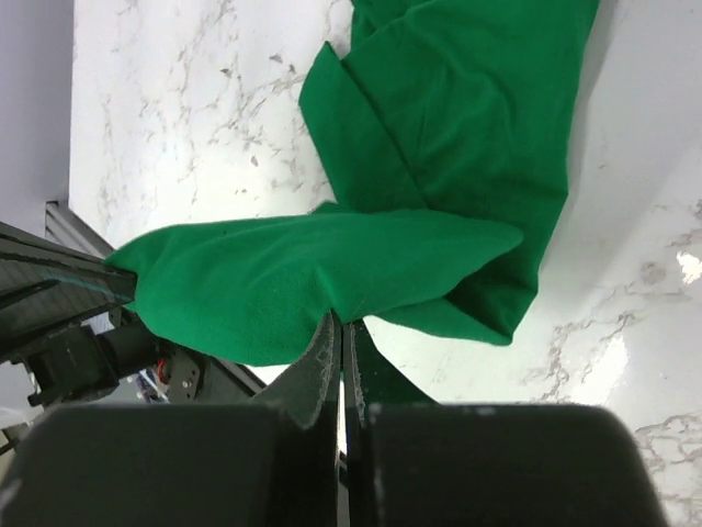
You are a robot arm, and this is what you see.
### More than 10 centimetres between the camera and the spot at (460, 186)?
yes

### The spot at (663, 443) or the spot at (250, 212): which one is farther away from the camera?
Of the pair the spot at (663, 443) and the spot at (250, 212), the one farther out is the spot at (250, 212).

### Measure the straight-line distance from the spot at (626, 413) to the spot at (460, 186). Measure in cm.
The vector from the spot at (626, 413) to the spot at (460, 186) has a length of 17.8 centimetres.

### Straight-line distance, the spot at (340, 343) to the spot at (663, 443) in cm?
From the spot at (340, 343) to the spot at (663, 443) it is 25.6 centimetres.

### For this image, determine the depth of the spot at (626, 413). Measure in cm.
The spot at (626, 413) is at a depth of 26.7 centimetres.

